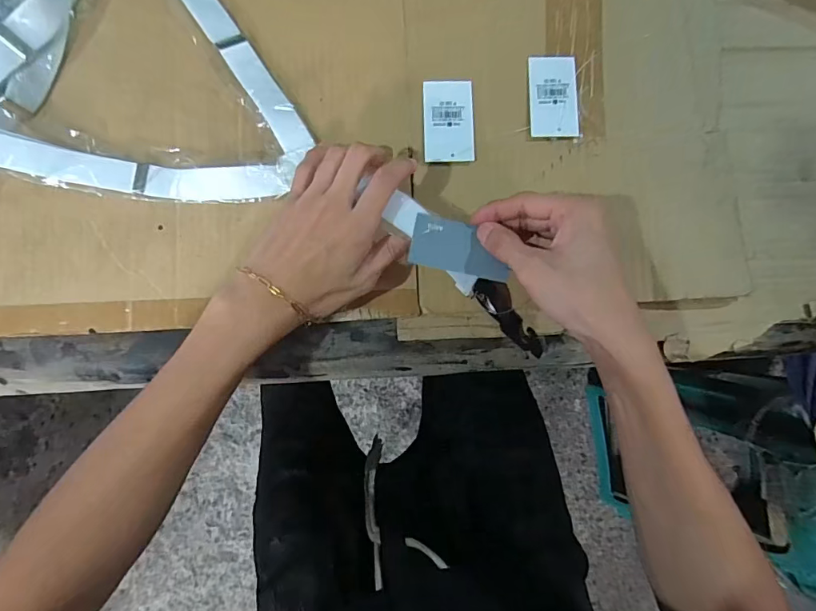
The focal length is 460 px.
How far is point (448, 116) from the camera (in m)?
0.378
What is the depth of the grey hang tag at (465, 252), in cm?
32.9
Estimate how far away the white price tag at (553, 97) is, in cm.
37.9
